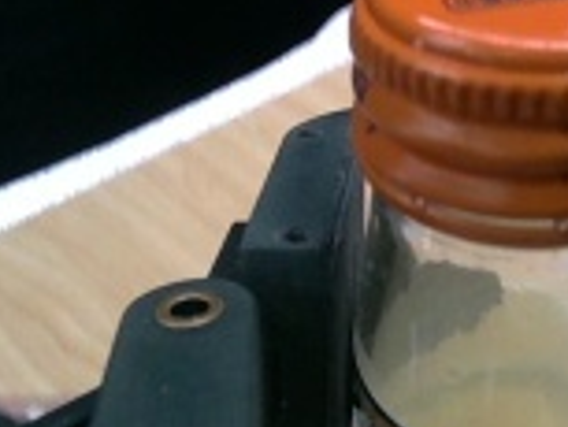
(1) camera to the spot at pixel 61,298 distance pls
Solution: 46.6 centimetres
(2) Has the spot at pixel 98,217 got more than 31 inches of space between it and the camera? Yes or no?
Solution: no
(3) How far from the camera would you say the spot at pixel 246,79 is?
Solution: 156.1 centimetres
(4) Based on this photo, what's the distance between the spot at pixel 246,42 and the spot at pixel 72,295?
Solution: 111.8 centimetres
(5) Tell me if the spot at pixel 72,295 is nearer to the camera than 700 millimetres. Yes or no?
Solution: yes
